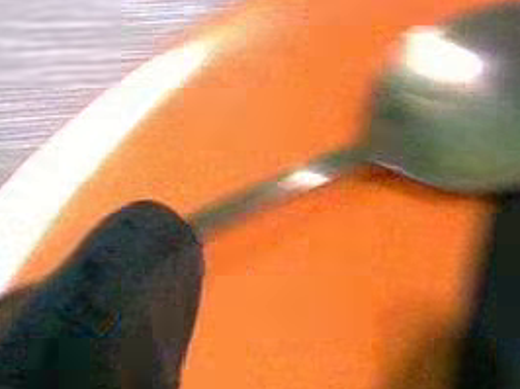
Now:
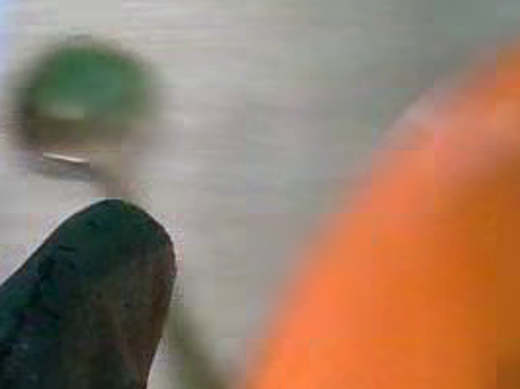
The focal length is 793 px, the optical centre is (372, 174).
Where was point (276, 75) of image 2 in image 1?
out of view
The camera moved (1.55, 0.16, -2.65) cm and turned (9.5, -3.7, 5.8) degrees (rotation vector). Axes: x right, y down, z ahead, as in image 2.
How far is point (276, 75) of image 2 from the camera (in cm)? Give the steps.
In image 1: out of view, so can't triangulate
Depth ≈ 23.0 cm
